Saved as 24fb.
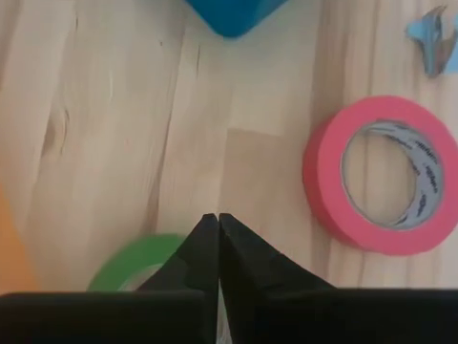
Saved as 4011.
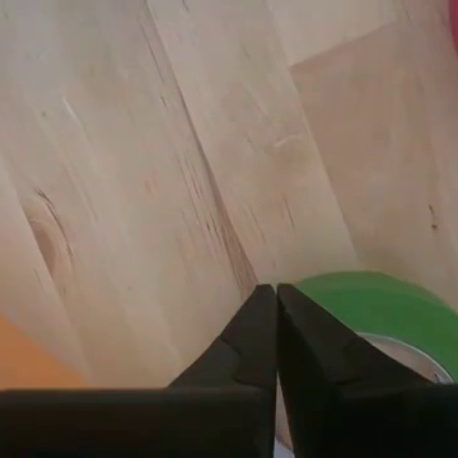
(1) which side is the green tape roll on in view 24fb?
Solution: left
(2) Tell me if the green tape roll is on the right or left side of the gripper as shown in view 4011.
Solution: right
